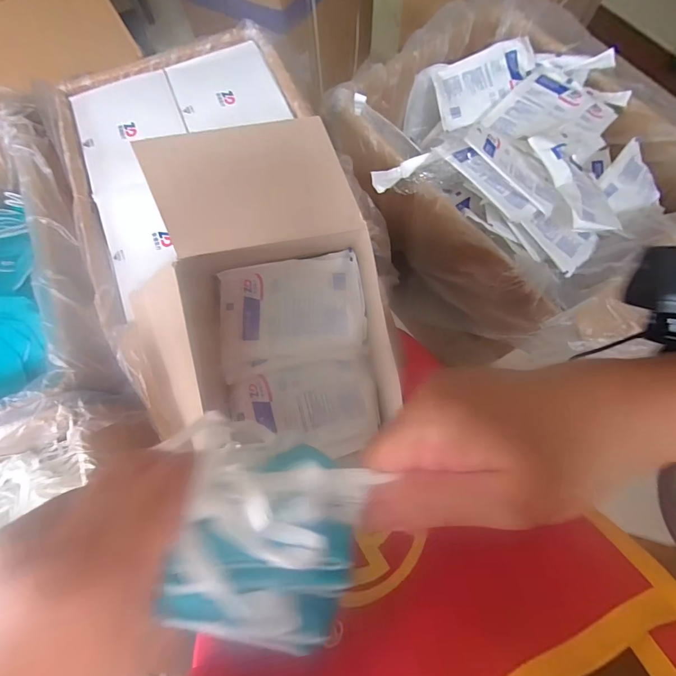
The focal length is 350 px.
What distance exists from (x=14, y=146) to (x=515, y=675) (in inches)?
36.94

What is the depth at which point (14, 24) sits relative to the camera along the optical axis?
79.5cm

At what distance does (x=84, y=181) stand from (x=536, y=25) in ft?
3.01

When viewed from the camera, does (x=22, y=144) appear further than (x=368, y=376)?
Yes

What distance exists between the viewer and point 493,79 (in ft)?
2.27

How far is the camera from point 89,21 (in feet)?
2.76

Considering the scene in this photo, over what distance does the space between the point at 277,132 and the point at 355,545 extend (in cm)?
31.4

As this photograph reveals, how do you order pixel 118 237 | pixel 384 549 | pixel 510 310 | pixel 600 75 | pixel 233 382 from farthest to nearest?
pixel 600 75, pixel 118 237, pixel 510 310, pixel 233 382, pixel 384 549

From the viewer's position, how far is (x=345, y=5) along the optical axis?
1.19 m

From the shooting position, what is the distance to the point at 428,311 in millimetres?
739

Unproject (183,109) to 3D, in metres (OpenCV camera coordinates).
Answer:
(-0.299, -0.442, 0.666)

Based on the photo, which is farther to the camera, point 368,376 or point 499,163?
point 499,163

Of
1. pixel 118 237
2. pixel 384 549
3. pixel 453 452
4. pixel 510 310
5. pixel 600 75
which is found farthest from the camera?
pixel 600 75

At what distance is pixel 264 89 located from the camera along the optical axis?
2.213ft

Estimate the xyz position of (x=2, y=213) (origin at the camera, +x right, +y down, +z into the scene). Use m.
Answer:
(-0.743, -0.276, 0.764)

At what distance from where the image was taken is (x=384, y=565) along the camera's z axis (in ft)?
0.65

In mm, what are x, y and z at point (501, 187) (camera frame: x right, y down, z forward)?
(266, -244, 560)

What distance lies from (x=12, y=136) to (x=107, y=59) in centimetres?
43.2

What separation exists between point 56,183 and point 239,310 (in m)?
0.49

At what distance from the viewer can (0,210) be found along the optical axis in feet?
2.49

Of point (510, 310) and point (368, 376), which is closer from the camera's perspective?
point (368, 376)

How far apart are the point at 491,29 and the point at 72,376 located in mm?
1043

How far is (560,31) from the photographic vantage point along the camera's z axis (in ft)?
2.20
